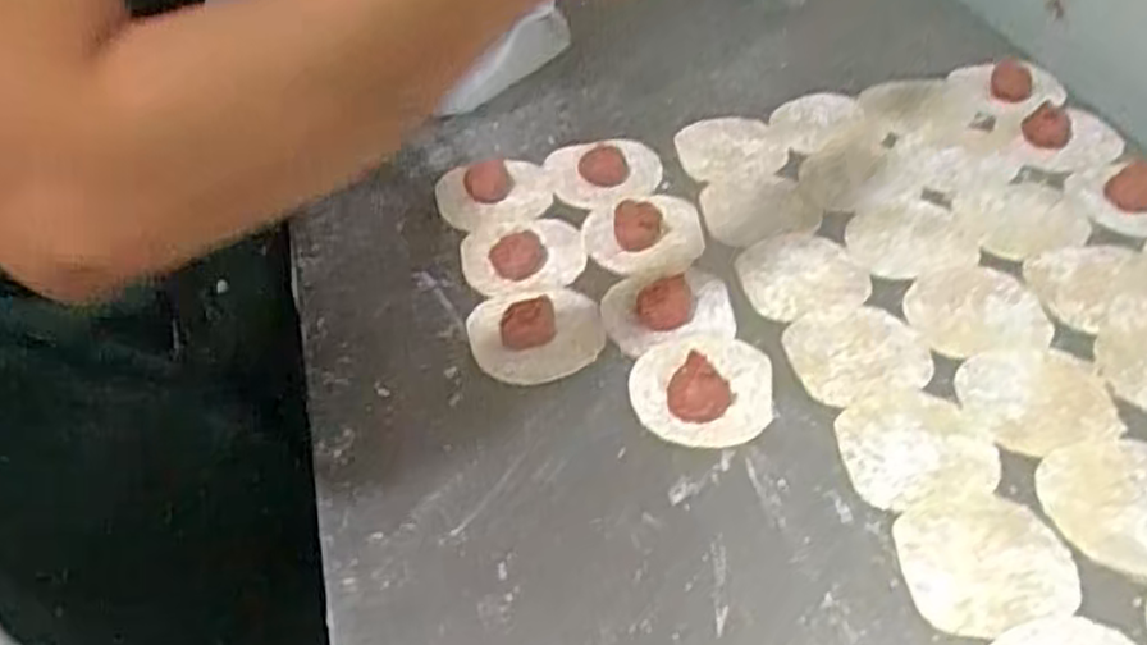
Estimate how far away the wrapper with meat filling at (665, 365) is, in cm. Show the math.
Edge pixels: (627, 389), (772, 389)
Real size ~ 8.3 cm
Size in pixels = 772 - 627 = 145 px
Focal length ~ 1020 px
Distance from the camera = focal length * real size / size in pixels = 1020 * 8.3 / 145 = 58.4 cm
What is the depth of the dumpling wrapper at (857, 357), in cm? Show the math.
Edge pixels: (793, 371), (922, 340)
Real size ~ 7.8 cm
Size in pixels = sqrt((922 - 793)**2 + (371 - 340)**2) = 133 px
Distance from the camera = focal length * real size / size in pixels = 1020 * 7.8 / 133 = 59.8 cm
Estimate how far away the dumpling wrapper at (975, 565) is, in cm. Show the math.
Edge pixels: (898, 563), (1076, 564)
Real size ~ 8.6 cm
Size in pixels = sqrt((1076 - 898)**2 + (564 - 563)**2) = 178 px
Distance from the camera = focal length * real size / size in pixels = 1020 * 8.6 / 178 = 49.3 cm
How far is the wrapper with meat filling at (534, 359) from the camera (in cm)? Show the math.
Edge pixels: (466, 336), (606, 336)
Real size ~ 8.4 cm
Size in pixels = 606 - 466 = 140 px
Distance from the camera = focal length * real size / size in pixels = 1020 * 8.4 / 140 = 61.2 cm
